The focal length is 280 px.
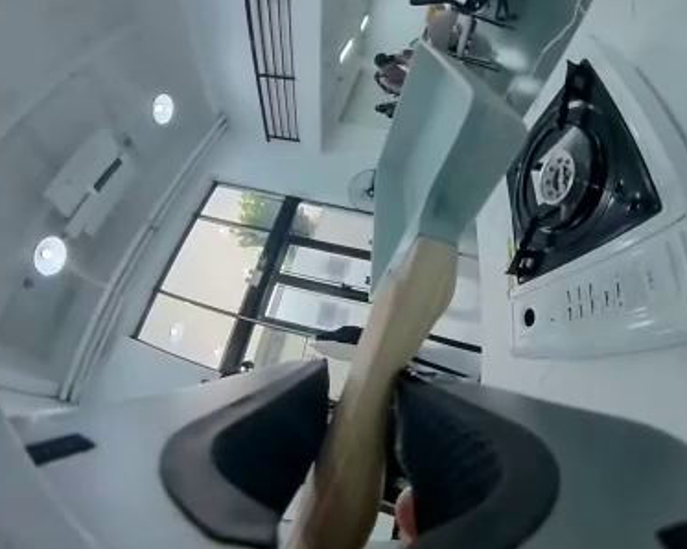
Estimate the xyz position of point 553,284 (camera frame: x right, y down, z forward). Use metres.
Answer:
(0.241, 0.020, 0.276)

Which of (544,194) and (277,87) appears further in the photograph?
(277,87)

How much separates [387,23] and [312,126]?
251.1 cm

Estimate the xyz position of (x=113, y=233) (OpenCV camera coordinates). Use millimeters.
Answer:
(-3926, -557, 3991)

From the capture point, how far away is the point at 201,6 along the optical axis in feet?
10.09

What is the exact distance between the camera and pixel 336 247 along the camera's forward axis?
5.09 meters

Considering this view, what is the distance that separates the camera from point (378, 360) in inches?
4.10

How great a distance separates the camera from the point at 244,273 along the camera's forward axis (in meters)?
4.84

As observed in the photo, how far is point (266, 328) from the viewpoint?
4.52 metres

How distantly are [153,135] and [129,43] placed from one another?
168.6 centimetres

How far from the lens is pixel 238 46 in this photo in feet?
12.36

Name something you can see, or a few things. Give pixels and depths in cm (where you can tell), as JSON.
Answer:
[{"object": "handle", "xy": [376, 367], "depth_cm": 10.4}, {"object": "pan", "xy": [442, 159]}, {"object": "black burner", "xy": [577, 175], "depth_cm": 23.9}]

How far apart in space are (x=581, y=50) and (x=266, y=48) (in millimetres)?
5273

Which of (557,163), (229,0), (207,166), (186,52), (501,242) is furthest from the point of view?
(207,166)

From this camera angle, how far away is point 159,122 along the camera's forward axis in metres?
4.03

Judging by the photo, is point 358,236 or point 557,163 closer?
point 557,163

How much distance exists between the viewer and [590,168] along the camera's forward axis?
8.57 inches

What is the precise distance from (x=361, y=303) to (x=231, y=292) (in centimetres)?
224.8
